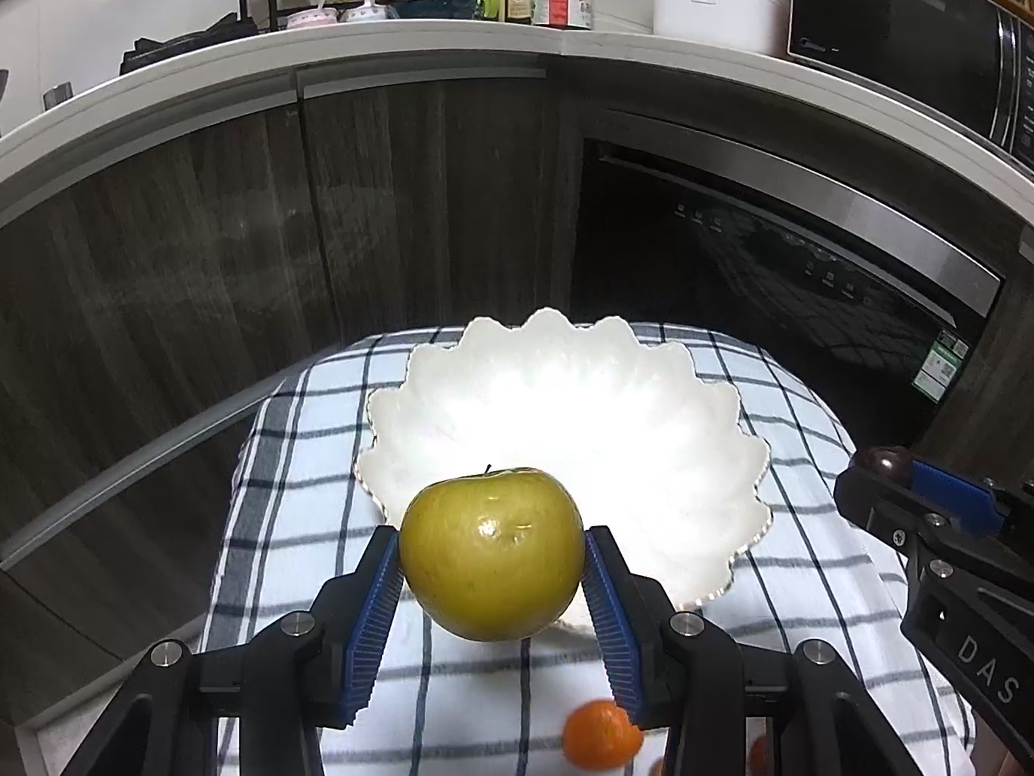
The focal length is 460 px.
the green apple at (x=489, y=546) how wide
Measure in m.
approximately 0.044 meters
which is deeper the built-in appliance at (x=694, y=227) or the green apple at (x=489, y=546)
the built-in appliance
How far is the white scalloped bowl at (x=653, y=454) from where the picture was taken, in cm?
approximately 36.4 centimeters
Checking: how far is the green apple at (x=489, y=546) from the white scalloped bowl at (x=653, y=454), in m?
approximately 0.298 meters
